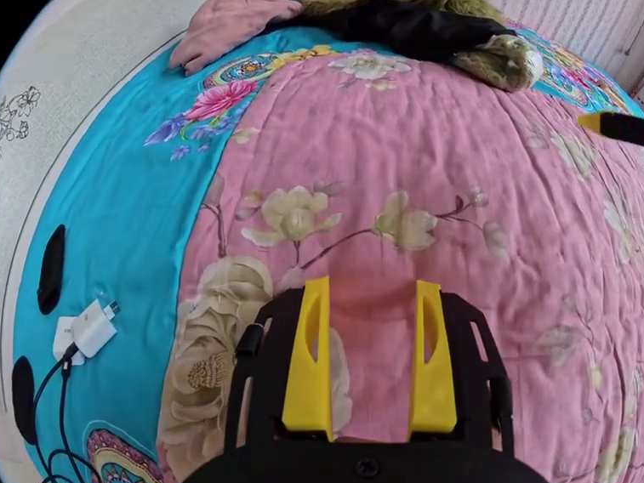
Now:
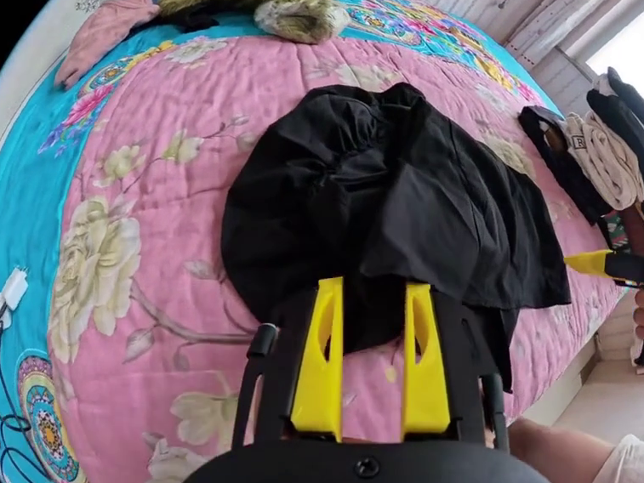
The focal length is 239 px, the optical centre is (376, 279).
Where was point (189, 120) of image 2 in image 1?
[407, 177]
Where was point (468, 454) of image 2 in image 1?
on the gripper
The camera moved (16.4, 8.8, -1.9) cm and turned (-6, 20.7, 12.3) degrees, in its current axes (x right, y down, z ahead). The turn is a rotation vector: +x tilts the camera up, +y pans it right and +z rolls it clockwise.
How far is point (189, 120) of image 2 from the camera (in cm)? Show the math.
Match in image 1: (407, 177)
Lens distortion: too large to triangulate
Depth ≈ 19.8 cm
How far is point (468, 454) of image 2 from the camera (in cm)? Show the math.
Match in image 1: it moves with the camera, so can't triangulate
Depth ≈ 4.8 cm
